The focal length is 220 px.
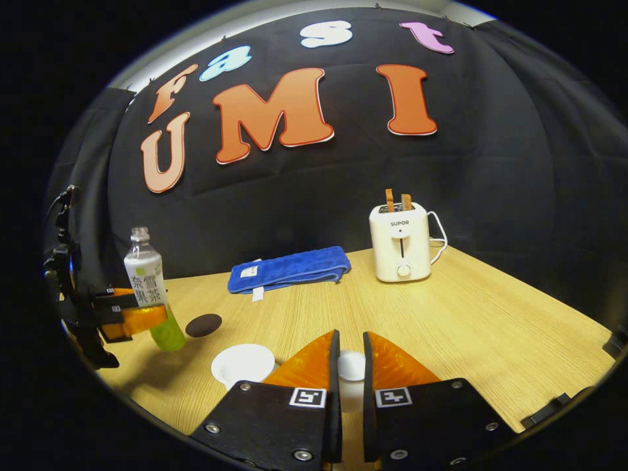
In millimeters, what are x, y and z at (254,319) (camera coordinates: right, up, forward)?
(-131, -198, 399)

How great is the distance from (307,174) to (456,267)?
514 millimetres

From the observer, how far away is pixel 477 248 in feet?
1.975

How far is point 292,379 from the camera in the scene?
81mm

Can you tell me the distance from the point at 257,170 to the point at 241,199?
4.65 inches

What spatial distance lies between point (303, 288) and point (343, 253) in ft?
0.708

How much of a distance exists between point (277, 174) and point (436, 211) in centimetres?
54.8

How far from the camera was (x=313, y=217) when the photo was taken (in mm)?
673

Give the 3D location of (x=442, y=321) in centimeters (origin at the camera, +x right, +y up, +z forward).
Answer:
(19.1, -15.0, 25.0)

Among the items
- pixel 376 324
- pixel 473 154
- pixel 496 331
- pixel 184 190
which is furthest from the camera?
pixel 184 190

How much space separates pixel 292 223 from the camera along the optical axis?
68.3cm

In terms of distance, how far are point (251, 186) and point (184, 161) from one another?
0.301 metres

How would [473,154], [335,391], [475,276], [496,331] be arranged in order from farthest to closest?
[473,154] → [475,276] → [496,331] → [335,391]

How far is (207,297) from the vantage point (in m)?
0.547

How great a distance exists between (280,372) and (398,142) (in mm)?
684

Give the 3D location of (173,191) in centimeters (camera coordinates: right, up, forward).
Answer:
(-54.0, 18.5, 64.4)

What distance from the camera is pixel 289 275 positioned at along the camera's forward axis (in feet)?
1.881

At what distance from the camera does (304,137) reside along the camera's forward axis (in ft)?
1.889

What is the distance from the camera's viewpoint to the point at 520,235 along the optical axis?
0.444m

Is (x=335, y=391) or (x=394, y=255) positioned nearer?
(x=335, y=391)

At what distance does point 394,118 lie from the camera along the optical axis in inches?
20.60

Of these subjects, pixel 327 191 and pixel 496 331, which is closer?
pixel 496 331

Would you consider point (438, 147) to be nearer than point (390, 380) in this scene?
No
